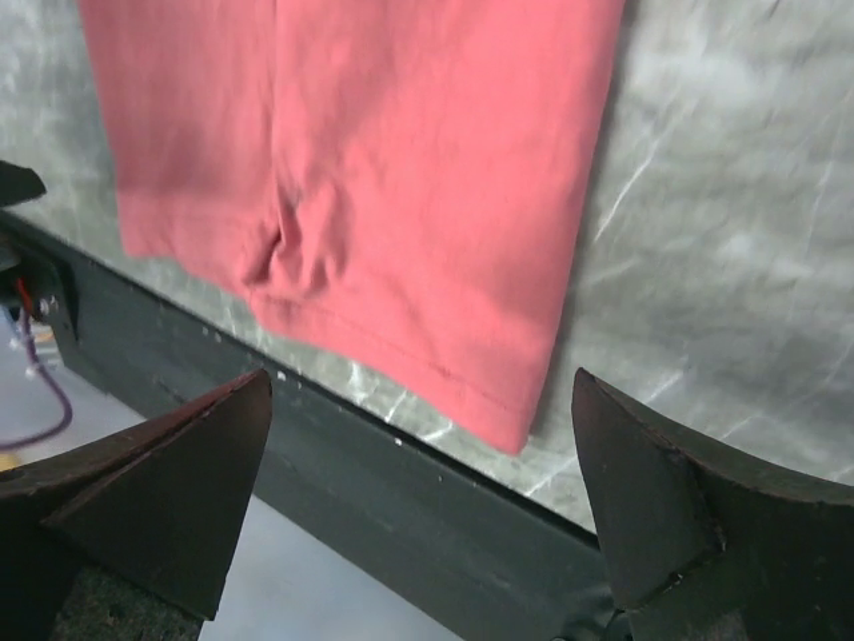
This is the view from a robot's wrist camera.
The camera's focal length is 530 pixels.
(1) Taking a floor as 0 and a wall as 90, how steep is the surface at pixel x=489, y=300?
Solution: Approx. 9°
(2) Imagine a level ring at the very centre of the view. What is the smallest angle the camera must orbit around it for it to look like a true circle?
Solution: Approx. 41°
